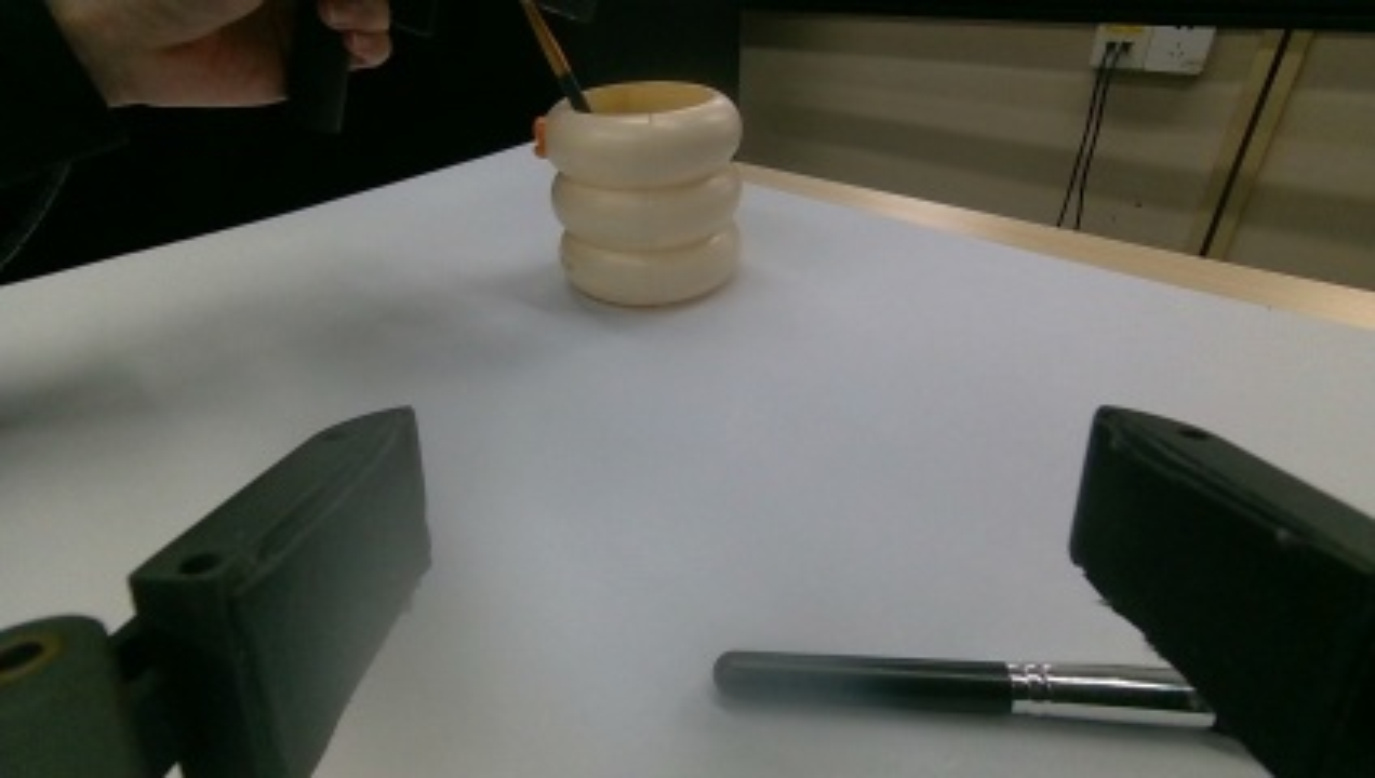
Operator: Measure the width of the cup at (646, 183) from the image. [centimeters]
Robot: approx. 9.5 centimeters
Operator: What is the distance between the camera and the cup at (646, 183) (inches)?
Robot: approx. 13.2 inches
